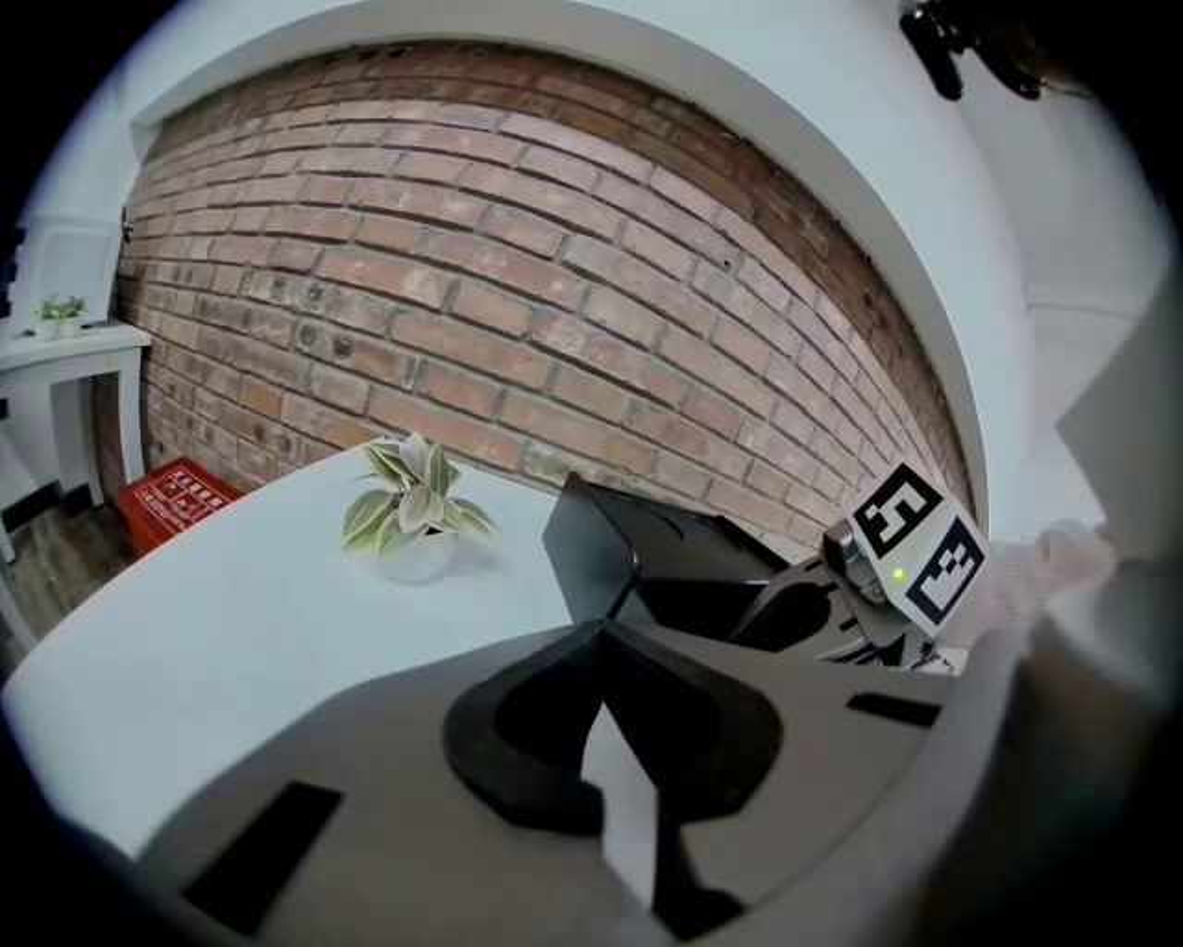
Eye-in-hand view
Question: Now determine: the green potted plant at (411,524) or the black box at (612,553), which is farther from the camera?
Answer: the black box

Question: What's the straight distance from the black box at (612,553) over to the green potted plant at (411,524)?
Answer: 11.8 centimeters

